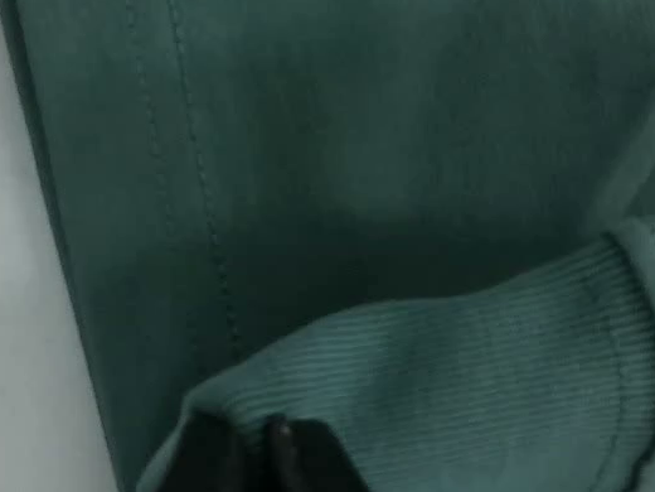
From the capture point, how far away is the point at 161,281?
6.80 inches

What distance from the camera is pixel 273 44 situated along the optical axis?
0.571 feet

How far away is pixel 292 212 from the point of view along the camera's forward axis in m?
0.18

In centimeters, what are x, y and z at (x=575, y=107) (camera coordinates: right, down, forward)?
(3.9, -2.2, 18.6)

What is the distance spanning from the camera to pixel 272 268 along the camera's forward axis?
17.7 centimetres

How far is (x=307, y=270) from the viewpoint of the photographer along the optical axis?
0.18m

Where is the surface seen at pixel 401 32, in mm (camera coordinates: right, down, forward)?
(11, -33, 179)

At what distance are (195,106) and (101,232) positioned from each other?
2.4 centimetres

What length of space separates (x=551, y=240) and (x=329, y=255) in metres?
0.04

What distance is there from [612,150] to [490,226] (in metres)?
0.02

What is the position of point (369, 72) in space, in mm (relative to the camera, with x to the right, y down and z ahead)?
(7, -27, 178)

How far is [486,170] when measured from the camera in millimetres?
184

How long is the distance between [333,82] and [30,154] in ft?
0.16

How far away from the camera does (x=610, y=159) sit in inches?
7.42

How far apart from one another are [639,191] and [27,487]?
0.356 feet

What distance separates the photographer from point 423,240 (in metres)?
0.18

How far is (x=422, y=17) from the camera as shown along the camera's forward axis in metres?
0.18

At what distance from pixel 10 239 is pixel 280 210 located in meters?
0.04
